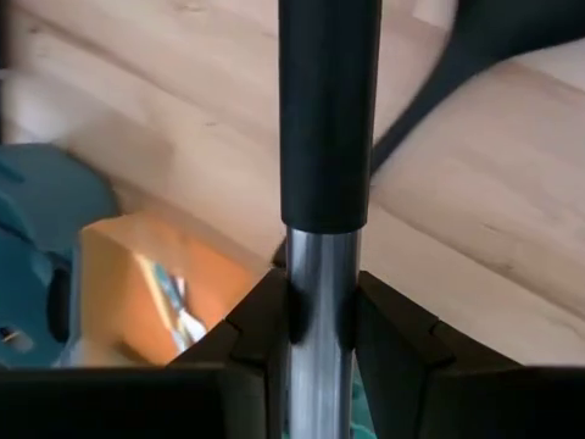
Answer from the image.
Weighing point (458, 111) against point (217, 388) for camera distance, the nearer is point (217, 388).
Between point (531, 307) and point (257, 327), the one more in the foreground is point (257, 327).
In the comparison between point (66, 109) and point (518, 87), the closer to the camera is point (518, 87).
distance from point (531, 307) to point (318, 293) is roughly 292 millimeters
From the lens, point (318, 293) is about 91 millimeters away.
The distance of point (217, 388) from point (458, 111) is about 294 millimeters.
